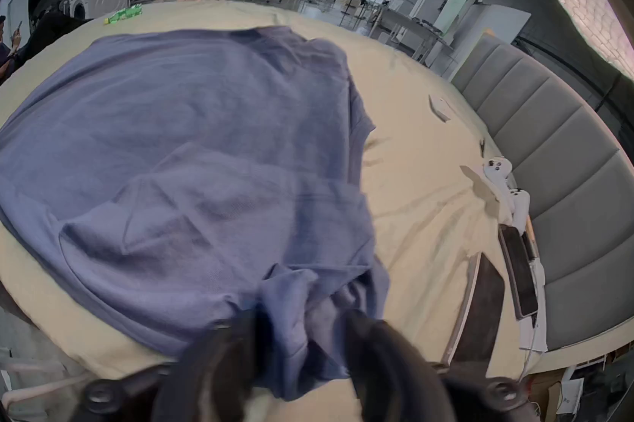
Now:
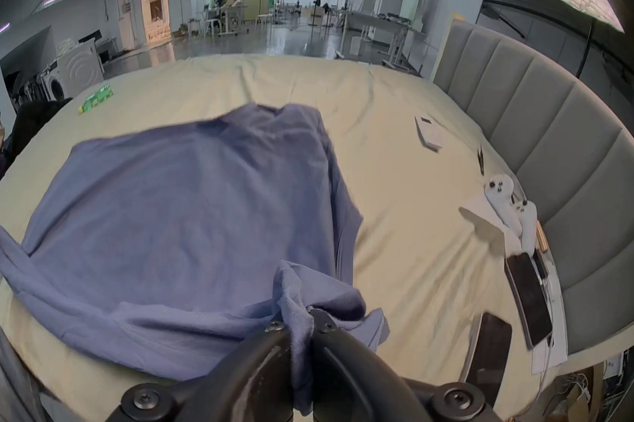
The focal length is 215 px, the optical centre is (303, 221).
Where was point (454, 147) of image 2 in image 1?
[461, 126]
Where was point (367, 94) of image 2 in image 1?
[389, 64]
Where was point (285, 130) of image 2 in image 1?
[313, 52]
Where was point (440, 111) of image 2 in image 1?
[452, 100]
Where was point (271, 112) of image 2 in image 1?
[302, 40]
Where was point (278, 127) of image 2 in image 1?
[308, 49]
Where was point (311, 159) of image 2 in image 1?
[334, 75]
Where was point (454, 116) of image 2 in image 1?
[463, 109]
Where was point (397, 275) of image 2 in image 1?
[402, 183]
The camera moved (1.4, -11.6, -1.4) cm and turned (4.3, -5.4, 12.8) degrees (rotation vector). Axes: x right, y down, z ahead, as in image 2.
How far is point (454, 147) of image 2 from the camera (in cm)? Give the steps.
Same point in image 1: (461, 126)
Lens distortion: too large to triangulate
Depth ≈ 41.5 cm
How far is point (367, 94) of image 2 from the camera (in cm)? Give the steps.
Same point in image 1: (389, 64)
Lens distortion: too large to triangulate
Depth ≈ 51.2 cm
